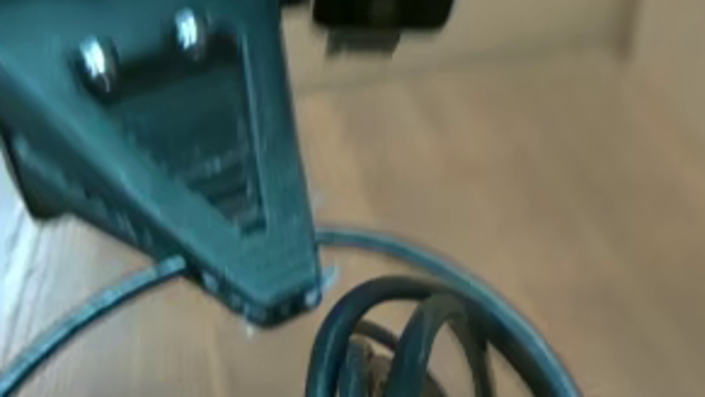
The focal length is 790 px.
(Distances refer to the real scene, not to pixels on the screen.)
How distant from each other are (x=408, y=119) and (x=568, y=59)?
0.811 ft

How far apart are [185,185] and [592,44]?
98.0 centimetres

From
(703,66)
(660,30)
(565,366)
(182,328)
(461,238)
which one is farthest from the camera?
(660,30)

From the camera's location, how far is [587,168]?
0.857m

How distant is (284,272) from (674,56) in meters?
0.850

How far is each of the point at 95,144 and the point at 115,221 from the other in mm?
21

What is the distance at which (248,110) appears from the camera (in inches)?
6.94

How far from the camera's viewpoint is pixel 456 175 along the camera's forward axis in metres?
0.868

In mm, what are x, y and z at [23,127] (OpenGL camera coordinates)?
(-71, 15, -174)

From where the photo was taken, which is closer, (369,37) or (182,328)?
(369,37)

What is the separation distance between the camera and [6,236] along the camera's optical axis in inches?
33.47

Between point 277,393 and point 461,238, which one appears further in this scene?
point 461,238

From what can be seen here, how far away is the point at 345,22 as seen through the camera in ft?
0.752

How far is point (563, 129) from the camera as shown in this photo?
0.916 metres

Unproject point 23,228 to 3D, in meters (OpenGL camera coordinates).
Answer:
(-0.353, -0.033, -0.858)

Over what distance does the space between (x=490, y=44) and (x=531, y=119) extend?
0.151 meters

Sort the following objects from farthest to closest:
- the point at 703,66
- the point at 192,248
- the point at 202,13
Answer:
1. the point at 703,66
2. the point at 202,13
3. the point at 192,248

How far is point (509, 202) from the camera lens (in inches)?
32.46

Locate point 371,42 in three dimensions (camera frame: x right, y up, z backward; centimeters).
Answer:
(0.6, 4.7, -23.8)

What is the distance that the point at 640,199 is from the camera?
0.811m

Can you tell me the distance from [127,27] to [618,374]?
0.577 m

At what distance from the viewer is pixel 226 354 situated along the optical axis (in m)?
0.700

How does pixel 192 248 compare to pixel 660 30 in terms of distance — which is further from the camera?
pixel 660 30
